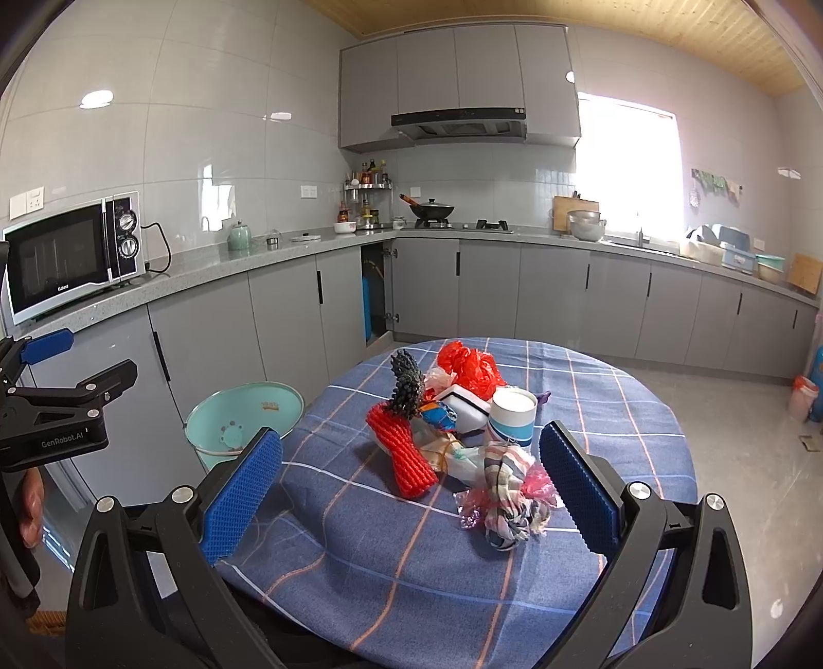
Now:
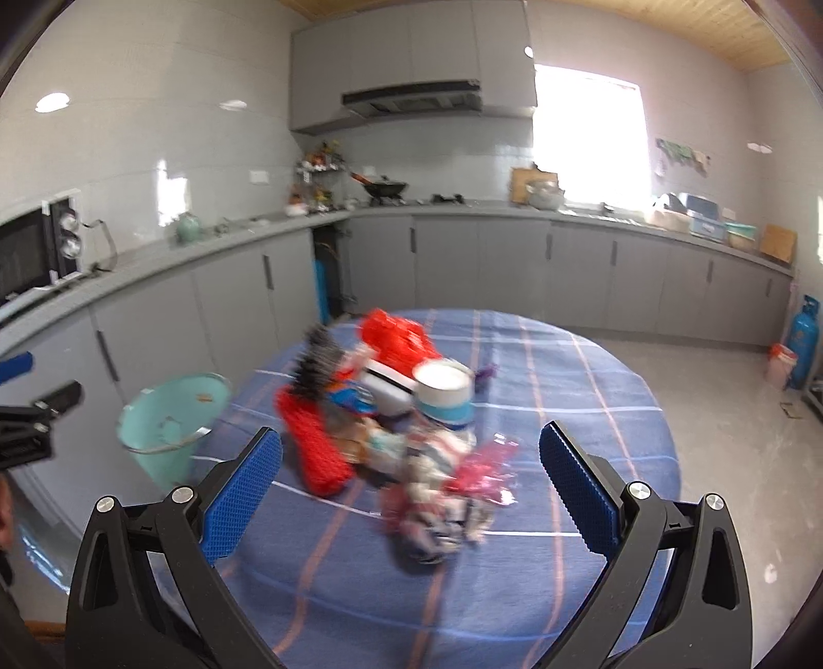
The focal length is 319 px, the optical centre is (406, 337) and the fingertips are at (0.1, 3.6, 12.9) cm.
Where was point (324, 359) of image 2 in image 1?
[418, 382]
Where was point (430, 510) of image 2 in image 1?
[513, 505]
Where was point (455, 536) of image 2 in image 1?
[527, 528]
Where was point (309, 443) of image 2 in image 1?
[400, 453]
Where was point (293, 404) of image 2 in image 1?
[387, 420]
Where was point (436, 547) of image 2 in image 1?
[516, 535]
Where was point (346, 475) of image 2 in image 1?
[432, 481]
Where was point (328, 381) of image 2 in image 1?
[420, 401]
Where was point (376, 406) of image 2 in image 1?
[456, 423]
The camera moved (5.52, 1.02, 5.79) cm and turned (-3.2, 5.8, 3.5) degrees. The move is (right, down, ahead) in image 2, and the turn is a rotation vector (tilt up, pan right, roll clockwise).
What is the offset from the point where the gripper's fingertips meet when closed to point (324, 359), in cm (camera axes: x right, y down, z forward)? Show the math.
Same point in image 1: (418, 382)
Lens distortion: small
Corrected for the turn = (418, 382) rotated by (3.2, -5.8, -3.5) degrees = (388, 364)
Disparity in x = 388 − 324 = 64 px
Pixels from centre = 388 − 406 = -18 px
Depth = (focal length × move right − pixels from centre × move ahead) / disparity = (319 × 5.52 − (-18) × 5.79) / 64 = (1760.88 − (-104.22)) / 64 = 1865.1 / 64 = 29.1 cm
Right of the camera ≈ -7.7 cm
Down from the camera ≈ 2.1 cm
Offset = (right, down, depth) − fingertips = (-7.7, 2.1, 29.1) − (0.1, 3.6, 12.9) = (-7.8, -1.5, 16.2) cm
Would the fingertips close on that exact spot? no
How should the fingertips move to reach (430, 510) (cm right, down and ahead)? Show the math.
Same point in image 1: (513, 505)
Lens distortion: too large to triangulate
Depth by eye ≈ 18.1 cm
Right of the camera ≈ 1.5 cm
Down from the camera ≈ 11.1 cm
Offset = (right, down, depth) − fingertips = (1.5, 11.1, 18.1) − (0.1, 3.6, 12.9) = (1.4, 7.5, 5.2) cm
Would the fingertips close on that exact spot? no
